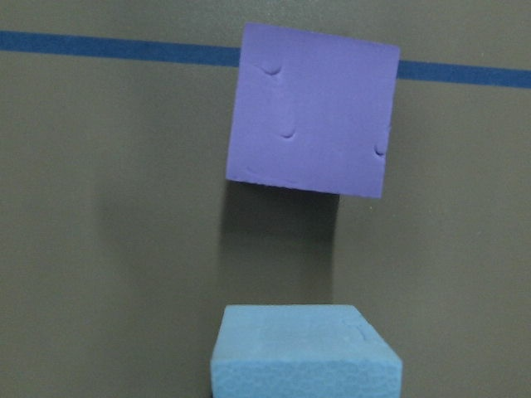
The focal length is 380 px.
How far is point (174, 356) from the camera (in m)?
0.21
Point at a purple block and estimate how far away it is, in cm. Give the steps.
Location: (314, 105)
Edge pixels: (302, 189), (322, 34)
Apparent size = sqrt((322 - 302)**2 + (189 - 34)**2) = 156 px
Actual size ~ 6.0 cm
Depth = focal length * actual size / apparent size = 380 * 6.0 / 156 = 14.6 cm
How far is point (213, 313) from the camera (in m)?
0.21
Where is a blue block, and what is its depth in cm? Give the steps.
Location: (275, 351)
Edge pixels: (213, 351), (393, 351)
Apparent size = 393 - 213 = 180 px
Actual size ~ 5.8 cm
Depth = focal length * actual size / apparent size = 380 * 5.8 / 180 = 12.2 cm
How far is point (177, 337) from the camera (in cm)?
20.6
